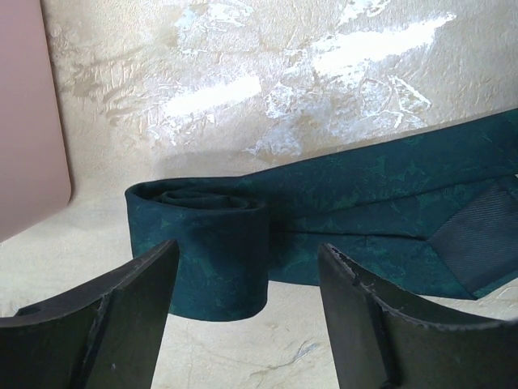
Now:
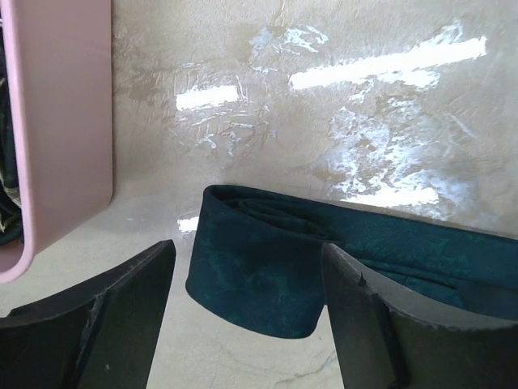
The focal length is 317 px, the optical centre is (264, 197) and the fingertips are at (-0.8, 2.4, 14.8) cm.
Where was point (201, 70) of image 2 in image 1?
[134, 60]
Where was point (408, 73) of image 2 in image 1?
[343, 37]
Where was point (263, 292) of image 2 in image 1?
[192, 277]
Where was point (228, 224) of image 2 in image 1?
[149, 217]
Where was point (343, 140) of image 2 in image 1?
[283, 118]
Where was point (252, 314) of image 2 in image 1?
[186, 301]
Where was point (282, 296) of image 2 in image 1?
[209, 277]
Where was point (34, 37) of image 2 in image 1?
out of view
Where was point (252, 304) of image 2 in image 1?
[184, 290]
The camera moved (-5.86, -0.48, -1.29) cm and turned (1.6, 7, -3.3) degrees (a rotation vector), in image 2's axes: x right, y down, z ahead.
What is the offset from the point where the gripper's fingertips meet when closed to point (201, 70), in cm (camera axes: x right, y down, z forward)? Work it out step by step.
Match in image 1: (134, 60)
Lens distortion: small
With the camera's turn undone = (134, 60) rotated by (-1.6, -7, 3.3) degrees = (97, 54)
Shift in x = 97 - 201 = -104 px
Pixels from centre = 97 - 264 = -167 px
Depth = (focal length * move right - pixels from centre * move ahead) / shift = (317 * (-5.86) - (-167) * (-1.29)) / (-104) = (-1857.62 - 215.43) / (-104) = -2073.05 / (-104) = 19.9 cm
Right of the camera = (x - centre x) * depth / focal length = (201 - 264) * 19.9 / 317 = -4.0 cm
Down from the camera = (y - centre y) * depth / focal length = (70 - 197) * 19.9 / 317 = -8.0 cm
Offset = (right, down, depth) - fingertips = (-4.0, -8.0, 19.9) - (-0.8, 2.4, 14.8) = (-3.2, -10.4, 5.1) cm
Between the fingers? no
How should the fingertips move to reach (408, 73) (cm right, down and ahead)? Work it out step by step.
Match in image 1: (343, 37)
Lens distortion: small
With the camera's turn undone = (343, 37) rotated by (-1.6, -7, 3.3) degrees = (311, 55)
Shift in x = 311 - 408 = -97 px
Pixels from centre = 311 - 264 = 47 px
Depth = (focal length * move right - pixels from centre * move ahead) / shift = (317 * (-5.86) - 47 * (-1.29)) / (-97) = (-1857.62 - (-60.63)) / (-97) = -1796.99 / (-97) = 18.5 cm
Right of the camera ~ 8.6 cm
Down from the camera ~ -7.3 cm
Offset = (right, down, depth) - fingertips = (8.6, -7.3, 18.5) - (-0.8, 2.4, 14.8) = (9.4, -9.7, 3.7) cm
Between the fingers? no
